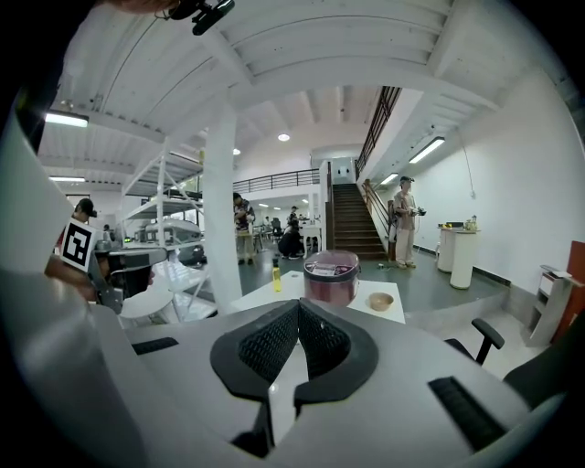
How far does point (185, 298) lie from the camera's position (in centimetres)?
152.9

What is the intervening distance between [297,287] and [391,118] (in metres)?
3.019

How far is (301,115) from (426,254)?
24.267 feet

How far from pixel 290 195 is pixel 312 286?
6.763 meters

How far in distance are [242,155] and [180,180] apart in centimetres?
728.2

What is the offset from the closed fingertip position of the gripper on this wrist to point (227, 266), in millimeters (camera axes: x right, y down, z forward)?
(-768, 304, 1232)

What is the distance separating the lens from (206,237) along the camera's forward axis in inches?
49.28

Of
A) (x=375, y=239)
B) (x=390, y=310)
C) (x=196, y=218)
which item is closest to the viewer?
(x=390, y=310)

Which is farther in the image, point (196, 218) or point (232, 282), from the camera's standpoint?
point (196, 218)

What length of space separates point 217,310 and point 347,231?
132.03 inches

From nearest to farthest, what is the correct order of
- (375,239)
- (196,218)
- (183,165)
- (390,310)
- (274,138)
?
(390,310) → (183,165) → (375,239) → (196,218) → (274,138)

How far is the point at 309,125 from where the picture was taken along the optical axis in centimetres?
616.8

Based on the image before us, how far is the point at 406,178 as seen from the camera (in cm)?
203.3

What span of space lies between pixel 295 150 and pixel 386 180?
494.8cm

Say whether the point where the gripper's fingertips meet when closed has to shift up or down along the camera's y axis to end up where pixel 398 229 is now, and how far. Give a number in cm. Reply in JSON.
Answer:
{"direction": "up", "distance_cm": 10.9}

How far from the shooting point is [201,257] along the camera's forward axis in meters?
2.745

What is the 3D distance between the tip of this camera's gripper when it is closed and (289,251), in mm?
3323

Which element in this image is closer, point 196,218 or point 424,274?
point 424,274

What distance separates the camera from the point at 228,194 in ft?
4.423

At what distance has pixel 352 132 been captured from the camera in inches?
229.49

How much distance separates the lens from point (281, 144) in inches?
265.85

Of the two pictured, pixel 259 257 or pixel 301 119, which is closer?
pixel 259 257

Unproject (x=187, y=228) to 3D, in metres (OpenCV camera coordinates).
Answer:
(-1.107, -0.048, 1.134)

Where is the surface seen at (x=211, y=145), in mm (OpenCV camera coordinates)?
(-941, -927, 1168)

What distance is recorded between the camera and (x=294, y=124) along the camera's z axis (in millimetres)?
6054

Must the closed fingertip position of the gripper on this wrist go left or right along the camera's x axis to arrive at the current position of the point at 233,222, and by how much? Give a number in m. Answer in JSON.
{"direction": "left", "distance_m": 0.727}

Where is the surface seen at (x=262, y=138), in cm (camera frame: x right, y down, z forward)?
(-215.3, -545.5, 687.5)
